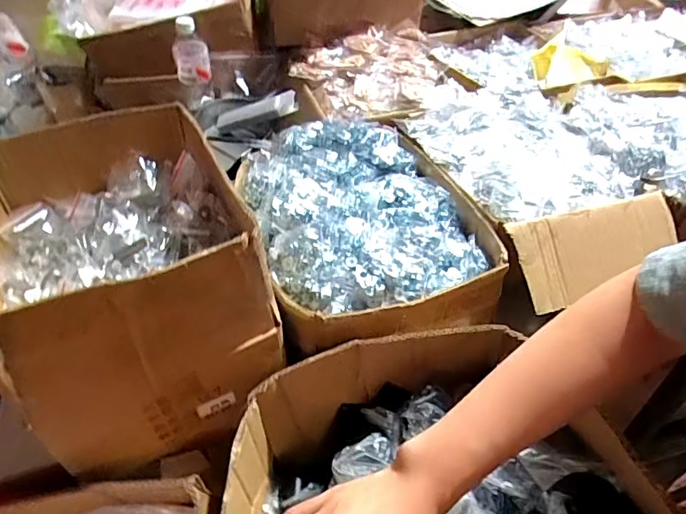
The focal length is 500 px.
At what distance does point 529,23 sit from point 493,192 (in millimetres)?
698

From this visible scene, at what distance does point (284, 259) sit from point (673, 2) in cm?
126.1

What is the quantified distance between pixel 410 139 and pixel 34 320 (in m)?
0.55

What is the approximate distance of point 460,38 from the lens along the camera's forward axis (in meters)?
1.08

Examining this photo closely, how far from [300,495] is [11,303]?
0.37 metres

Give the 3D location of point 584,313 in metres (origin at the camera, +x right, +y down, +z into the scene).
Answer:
(0.188, 0.044, 0.385)

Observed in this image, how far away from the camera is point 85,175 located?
636 millimetres

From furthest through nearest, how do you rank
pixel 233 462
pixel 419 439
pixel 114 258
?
1. pixel 114 258
2. pixel 233 462
3. pixel 419 439

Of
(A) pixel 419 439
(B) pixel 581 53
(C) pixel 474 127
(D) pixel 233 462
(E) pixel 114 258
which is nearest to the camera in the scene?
(A) pixel 419 439

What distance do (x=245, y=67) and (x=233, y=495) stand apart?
77.7 cm

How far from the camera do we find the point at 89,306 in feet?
1.34

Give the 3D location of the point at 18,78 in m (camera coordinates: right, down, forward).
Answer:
(-0.637, -0.351, 0.986)

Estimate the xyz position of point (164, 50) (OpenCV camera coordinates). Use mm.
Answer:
(-325, -377, 910)

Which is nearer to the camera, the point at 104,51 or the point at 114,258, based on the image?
the point at 114,258

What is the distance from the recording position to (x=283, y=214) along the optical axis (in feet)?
1.93

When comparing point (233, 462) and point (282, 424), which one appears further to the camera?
point (282, 424)

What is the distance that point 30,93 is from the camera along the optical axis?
3.276 ft

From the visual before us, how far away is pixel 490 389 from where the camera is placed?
1.299 feet

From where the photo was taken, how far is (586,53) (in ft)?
3.43

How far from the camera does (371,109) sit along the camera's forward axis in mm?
836

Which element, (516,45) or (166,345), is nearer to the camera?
(166,345)

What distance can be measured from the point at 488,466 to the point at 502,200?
36.9cm

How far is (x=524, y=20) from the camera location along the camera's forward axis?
3.720 feet
